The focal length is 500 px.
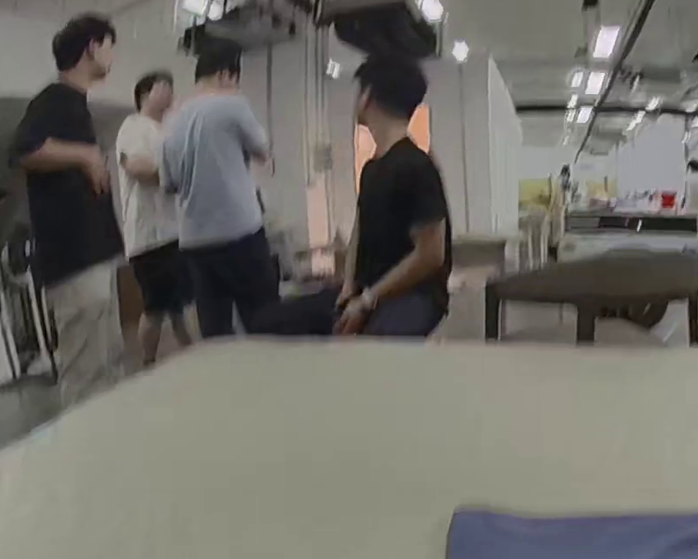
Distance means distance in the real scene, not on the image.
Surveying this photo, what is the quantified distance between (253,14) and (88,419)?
599.8 cm

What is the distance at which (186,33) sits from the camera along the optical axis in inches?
236.96

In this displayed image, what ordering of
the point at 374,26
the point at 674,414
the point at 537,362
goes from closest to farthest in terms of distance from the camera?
the point at 674,414 → the point at 537,362 → the point at 374,26

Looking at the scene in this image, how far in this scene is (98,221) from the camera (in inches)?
65.96

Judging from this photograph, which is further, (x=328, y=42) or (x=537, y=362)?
(x=328, y=42)

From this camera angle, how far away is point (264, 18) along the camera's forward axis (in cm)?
582.6

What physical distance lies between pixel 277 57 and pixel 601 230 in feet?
19.92

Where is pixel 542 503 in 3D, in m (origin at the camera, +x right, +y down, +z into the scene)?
(0.180, 0.215, 0.418)

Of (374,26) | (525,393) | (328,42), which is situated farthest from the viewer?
(328,42)

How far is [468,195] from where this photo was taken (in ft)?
22.26

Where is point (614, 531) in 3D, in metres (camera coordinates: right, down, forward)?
(0.222, 0.217, 0.347)

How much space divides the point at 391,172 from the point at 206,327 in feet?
3.82

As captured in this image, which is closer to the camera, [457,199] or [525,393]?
[525,393]

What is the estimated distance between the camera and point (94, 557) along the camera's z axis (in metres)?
0.42

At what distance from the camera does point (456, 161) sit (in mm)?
6801

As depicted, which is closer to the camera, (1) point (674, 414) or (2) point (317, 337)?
(1) point (674, 414)

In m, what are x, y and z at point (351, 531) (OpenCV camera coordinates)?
(-0.008, 0.230, 0.428)

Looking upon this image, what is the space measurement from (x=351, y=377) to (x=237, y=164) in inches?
57.47

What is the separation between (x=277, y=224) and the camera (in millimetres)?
7045

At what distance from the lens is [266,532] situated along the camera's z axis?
0.45m

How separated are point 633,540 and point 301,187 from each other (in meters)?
6.75

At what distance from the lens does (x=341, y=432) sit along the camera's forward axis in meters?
0.65

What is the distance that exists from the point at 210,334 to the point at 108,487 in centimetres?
169.5
